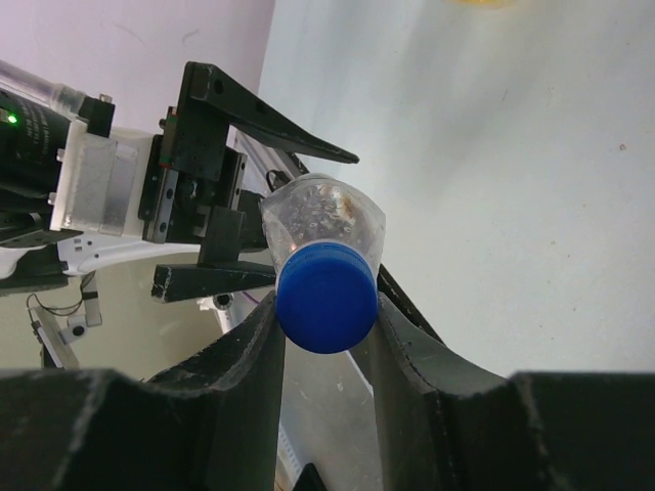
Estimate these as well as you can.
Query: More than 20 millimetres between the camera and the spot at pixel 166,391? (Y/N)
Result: Y.
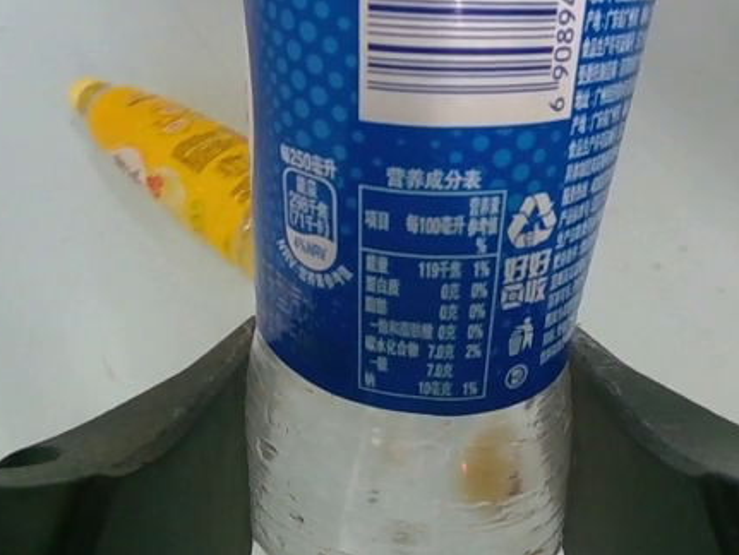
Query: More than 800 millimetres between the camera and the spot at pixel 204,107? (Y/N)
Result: N.
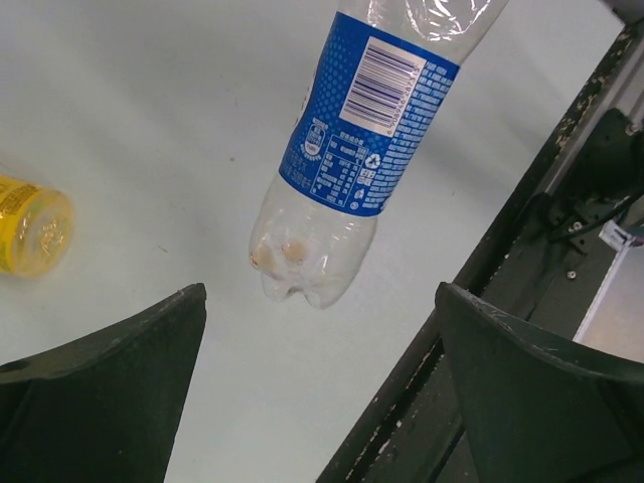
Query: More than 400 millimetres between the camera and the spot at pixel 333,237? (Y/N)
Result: N.
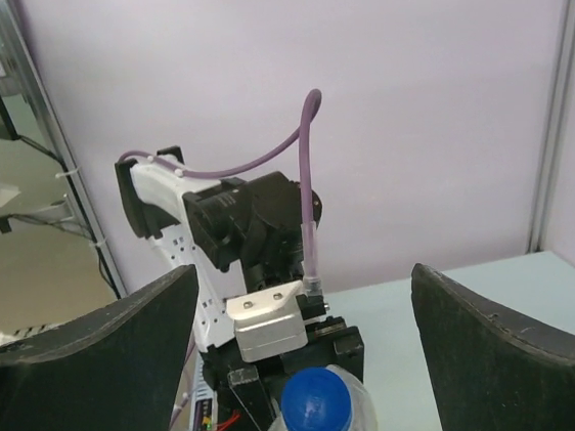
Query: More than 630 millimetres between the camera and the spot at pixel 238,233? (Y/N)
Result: N.
